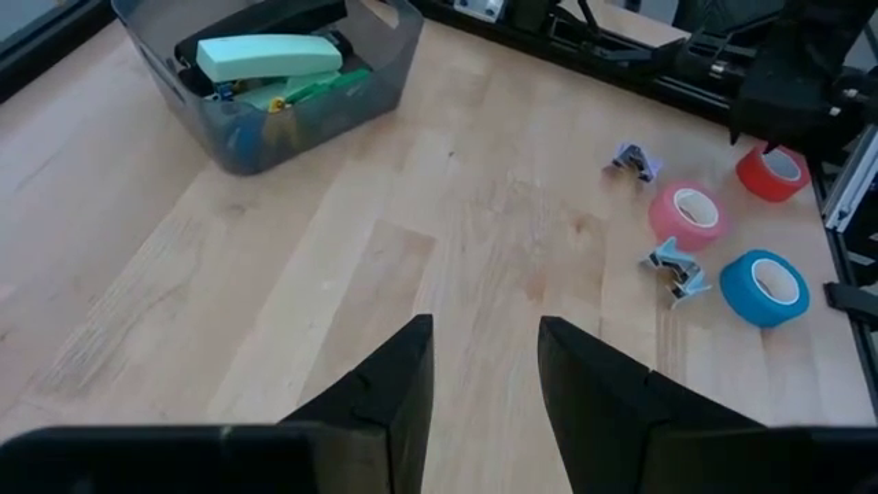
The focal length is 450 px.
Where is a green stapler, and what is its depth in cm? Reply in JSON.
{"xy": [268, 56], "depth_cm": 34.1}
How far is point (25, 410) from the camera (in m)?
0.240
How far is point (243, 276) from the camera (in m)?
0.303
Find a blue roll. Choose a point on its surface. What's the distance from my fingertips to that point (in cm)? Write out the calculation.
Where the fingertips would meet: pixel (483, 329), depth ~ 11.0 cm
Blue roll: pixel (764, 287), depth ~ 36.5 cm
Ahead = object depth - fingertip depth = 36.5 - 11.0 = 25.5 cm
Right of the fingertips ~ 25.7 cm
Down from the fingertips ~ 1.1 cm
Total distance = sqrt(ahead**2 + right**2 + down**2) = sqrt(25.5**2 + 25.7**2 + 1.1**2) = 36.2 cm
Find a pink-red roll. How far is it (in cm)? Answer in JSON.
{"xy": [686, 212], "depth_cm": 39.7}
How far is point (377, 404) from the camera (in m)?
0.065
